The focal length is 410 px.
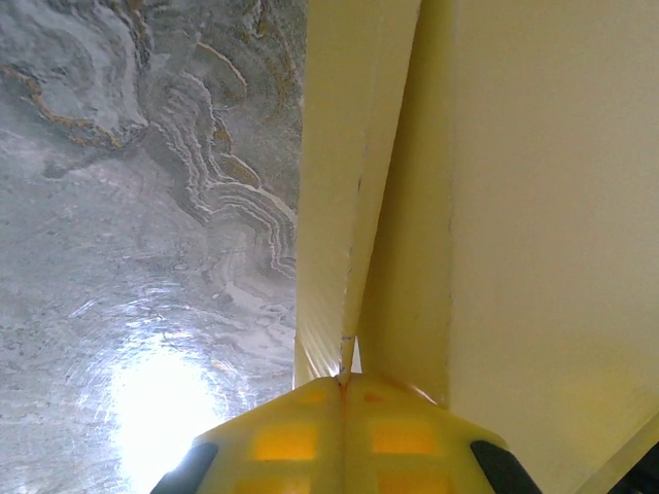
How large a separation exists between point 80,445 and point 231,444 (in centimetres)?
17.5

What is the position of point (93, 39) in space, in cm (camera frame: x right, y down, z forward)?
(-4.2, -3.7, 7.0)

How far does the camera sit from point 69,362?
13.7cm

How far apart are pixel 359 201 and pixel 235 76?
0.039 m

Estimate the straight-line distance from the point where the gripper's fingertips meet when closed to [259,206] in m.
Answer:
0.061

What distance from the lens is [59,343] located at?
0.417ft

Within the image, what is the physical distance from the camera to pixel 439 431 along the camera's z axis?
0.066 metres

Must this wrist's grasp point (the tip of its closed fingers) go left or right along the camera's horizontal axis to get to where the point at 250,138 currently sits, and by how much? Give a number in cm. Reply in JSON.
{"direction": "left", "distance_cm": 2.3}

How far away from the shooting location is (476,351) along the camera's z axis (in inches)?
6.54

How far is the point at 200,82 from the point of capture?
0.085 m

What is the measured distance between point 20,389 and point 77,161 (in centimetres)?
9.8

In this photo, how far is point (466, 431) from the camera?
6.5cm

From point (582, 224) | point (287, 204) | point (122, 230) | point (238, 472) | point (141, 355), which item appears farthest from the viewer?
point (582, 224)

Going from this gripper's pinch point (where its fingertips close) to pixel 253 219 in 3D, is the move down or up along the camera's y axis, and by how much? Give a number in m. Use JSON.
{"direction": "up", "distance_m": 0.044}

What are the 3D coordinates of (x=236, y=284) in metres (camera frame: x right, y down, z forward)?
(-0.036, 0.014, 0.149)

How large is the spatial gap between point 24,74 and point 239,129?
0.042m

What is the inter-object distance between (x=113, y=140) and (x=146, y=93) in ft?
0.043

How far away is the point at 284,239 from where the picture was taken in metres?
0.142

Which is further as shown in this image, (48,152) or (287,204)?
(287,204)

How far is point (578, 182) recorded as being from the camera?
0.534ft

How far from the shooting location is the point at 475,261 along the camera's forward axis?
146 millimetres

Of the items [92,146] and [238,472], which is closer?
[238,472]

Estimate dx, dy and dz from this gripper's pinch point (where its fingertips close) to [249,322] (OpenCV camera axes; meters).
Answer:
(-0.038, -0.002, 0.083)

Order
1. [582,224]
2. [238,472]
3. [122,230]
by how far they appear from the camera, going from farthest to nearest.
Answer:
[582,224], [122,230], [238,472]

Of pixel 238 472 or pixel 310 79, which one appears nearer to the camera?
pixel 238 472

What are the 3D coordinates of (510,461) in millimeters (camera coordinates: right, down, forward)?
(25, 31, 57)

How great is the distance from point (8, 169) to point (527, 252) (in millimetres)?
167
